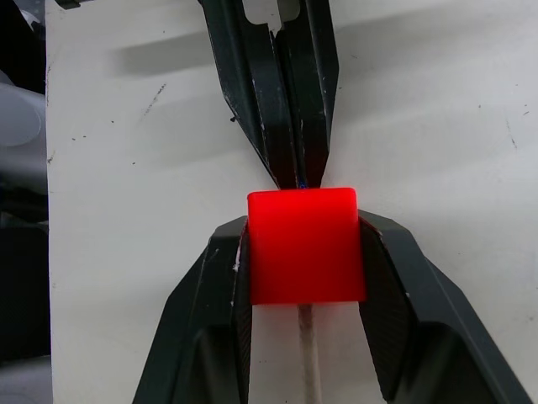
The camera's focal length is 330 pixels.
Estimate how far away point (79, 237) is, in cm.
11.2
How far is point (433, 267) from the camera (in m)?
0.066
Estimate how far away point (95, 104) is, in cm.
12.8
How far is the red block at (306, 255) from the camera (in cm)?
8.3
